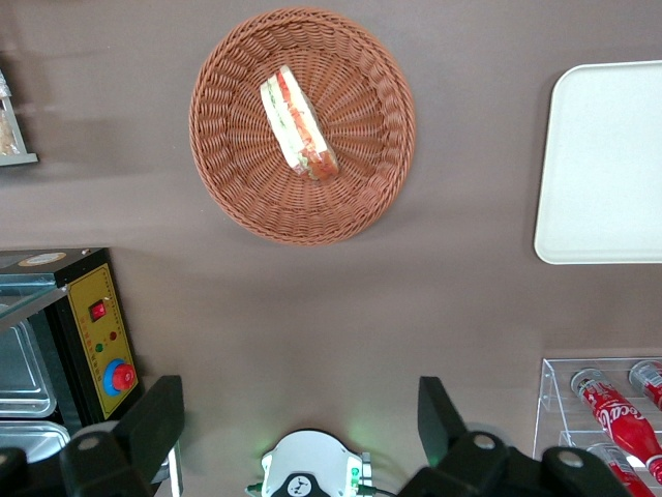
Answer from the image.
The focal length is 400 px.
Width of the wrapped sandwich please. About 55 mm.
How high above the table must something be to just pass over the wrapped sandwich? It reaches 66 mm.
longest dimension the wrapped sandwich Around 143 mm, longest side.
